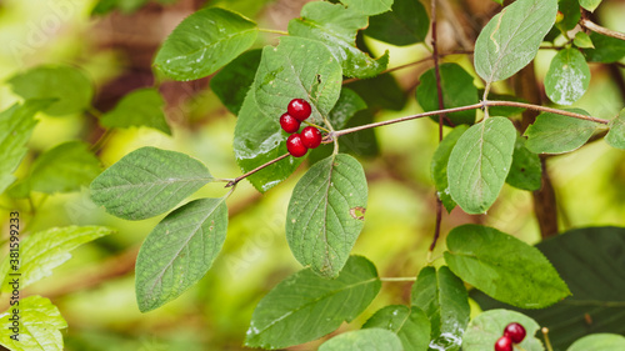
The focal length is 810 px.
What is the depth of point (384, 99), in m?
0.346
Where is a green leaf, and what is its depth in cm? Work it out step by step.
Pixel: (311, 305)
Edge pixels: (245, 337), (376, 275)
Span in the image = sqrt((376 - 245)^2 + (337 - 275)^2) = 145 px
Actual span: about 4.9 cm
Depth = focal length * actual span / span in the image = 810 * 4.9 / 145 = 27.4 cm
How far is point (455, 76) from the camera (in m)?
0.298
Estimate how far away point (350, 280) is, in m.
0.278
